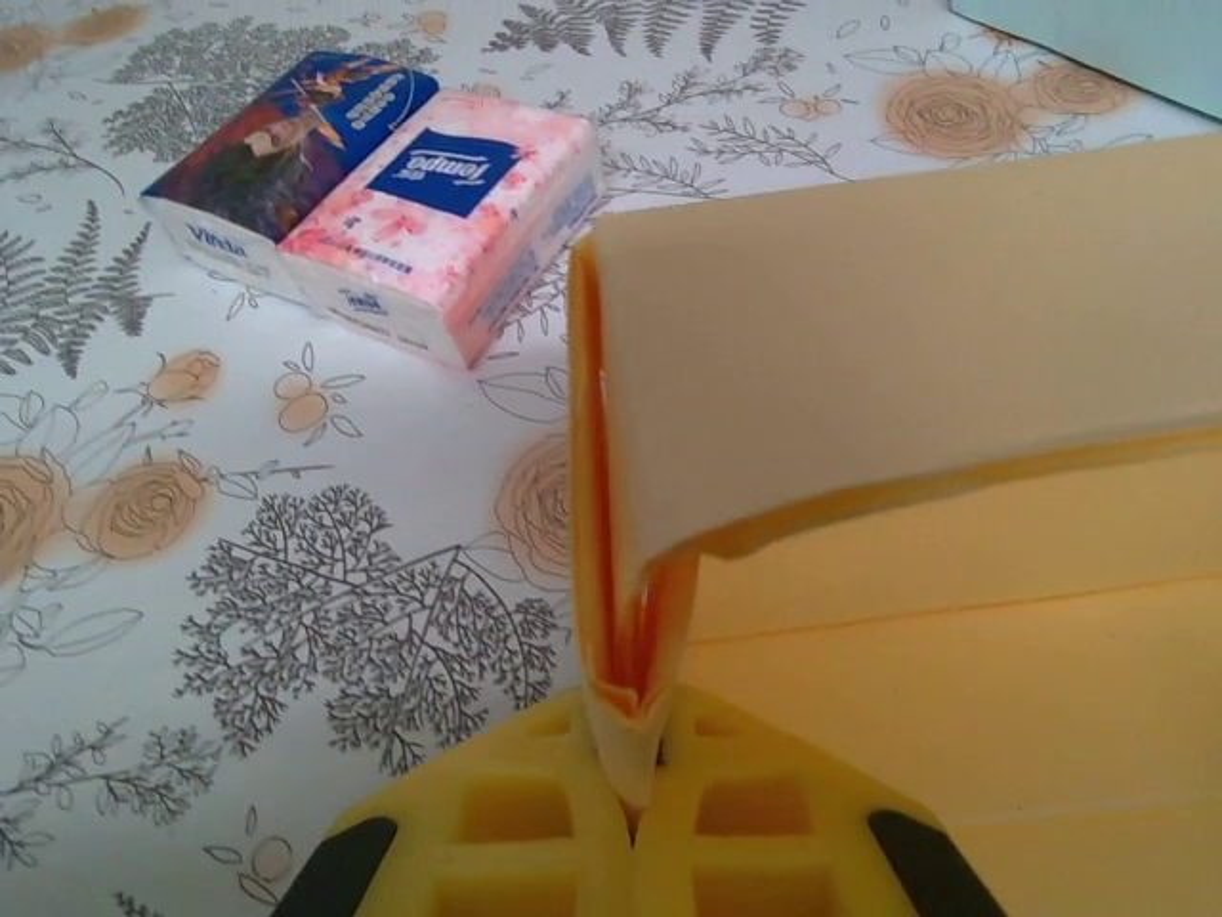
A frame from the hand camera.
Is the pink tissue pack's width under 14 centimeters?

Yes

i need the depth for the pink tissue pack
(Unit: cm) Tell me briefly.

In this image, the depth of the pink tissue pack is roughly 17.8 centimeters.

